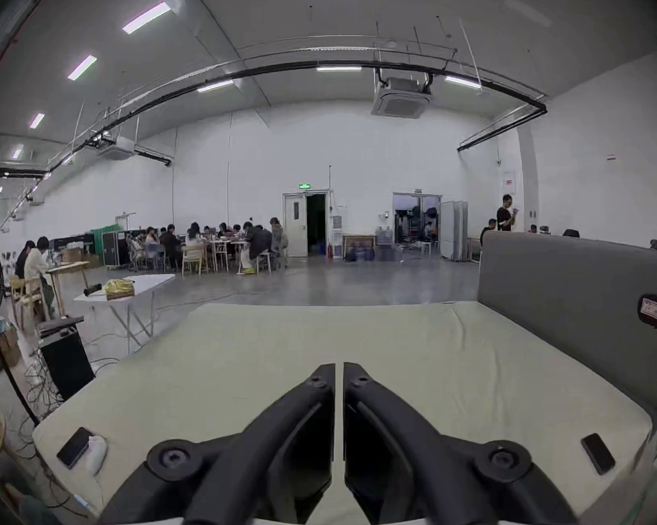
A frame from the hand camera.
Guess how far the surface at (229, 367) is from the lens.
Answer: Depth: 78.8 cm.
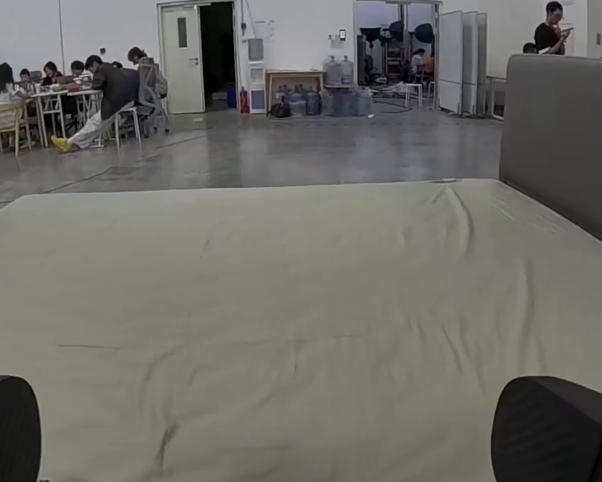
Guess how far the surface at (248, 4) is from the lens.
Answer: Depth: 609.3 cm.
